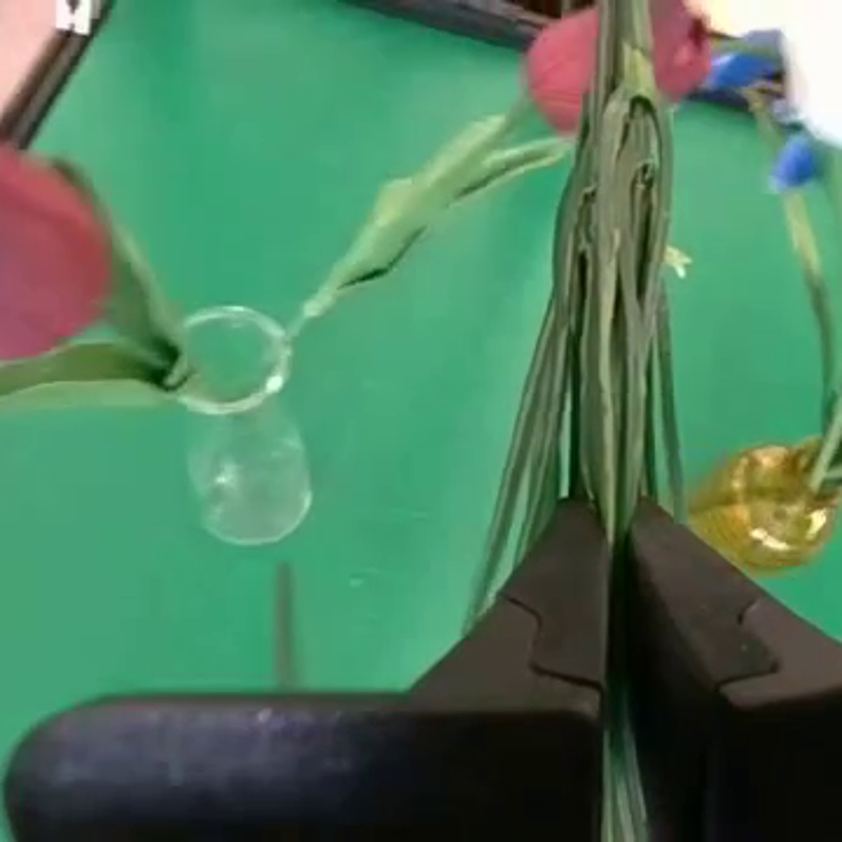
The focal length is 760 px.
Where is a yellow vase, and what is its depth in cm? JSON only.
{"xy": [761, 515], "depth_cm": 36.1}
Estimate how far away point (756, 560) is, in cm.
37.2
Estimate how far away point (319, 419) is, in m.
0.43
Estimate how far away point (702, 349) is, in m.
0.52
